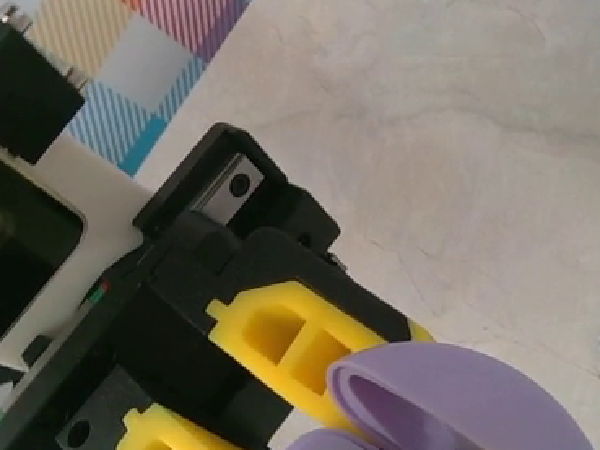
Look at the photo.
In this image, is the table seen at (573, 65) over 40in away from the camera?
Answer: No.
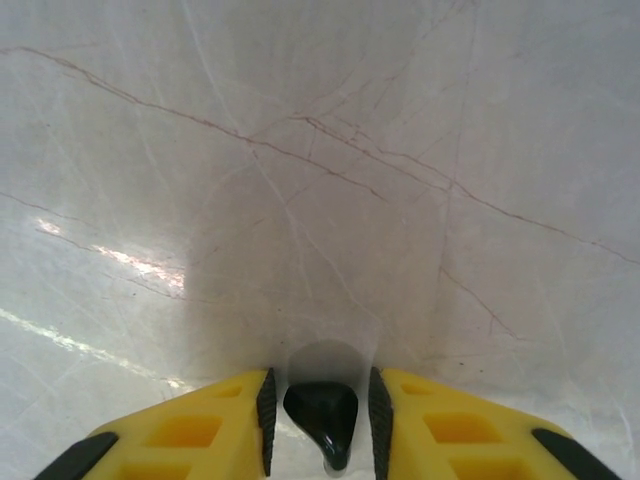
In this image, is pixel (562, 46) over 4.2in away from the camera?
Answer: No.
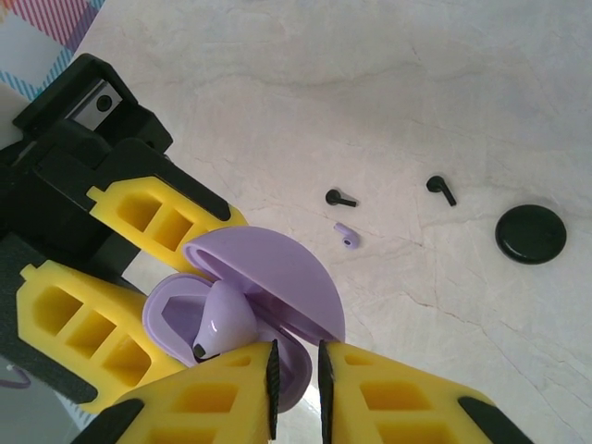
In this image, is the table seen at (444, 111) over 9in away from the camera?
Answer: Yes.
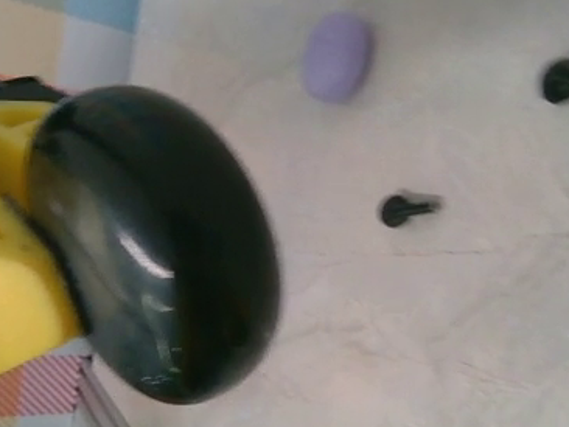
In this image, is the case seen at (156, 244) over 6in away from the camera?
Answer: No.
